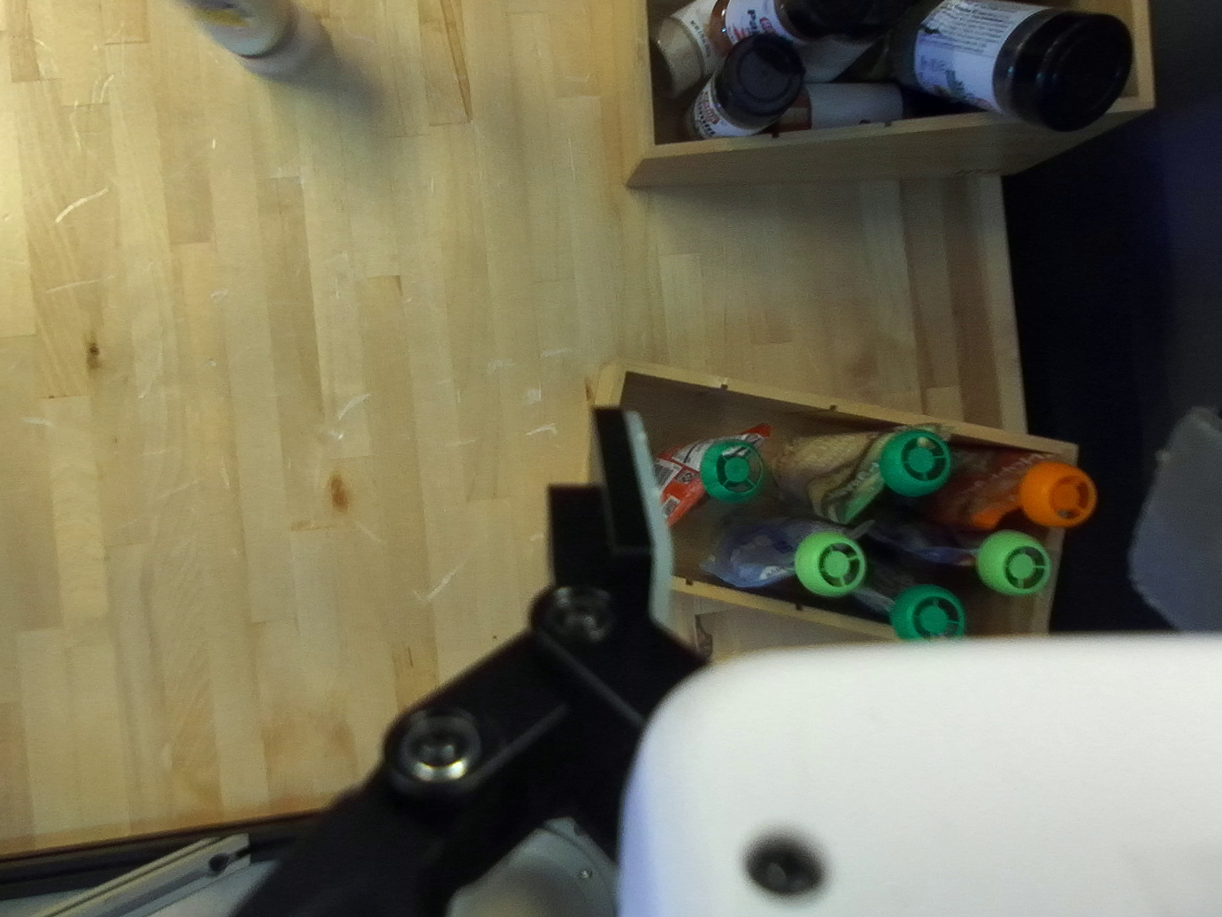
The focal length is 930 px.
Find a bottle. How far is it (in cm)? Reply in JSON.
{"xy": [1028, 62], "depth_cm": 45.4}
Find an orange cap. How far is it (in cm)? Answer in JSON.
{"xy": [1057, 490], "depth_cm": 45.0}
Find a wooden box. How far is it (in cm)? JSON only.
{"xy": [697, 407], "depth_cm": 60.4}
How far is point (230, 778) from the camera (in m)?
0.581
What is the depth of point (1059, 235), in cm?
76.7
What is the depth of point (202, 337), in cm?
58.4
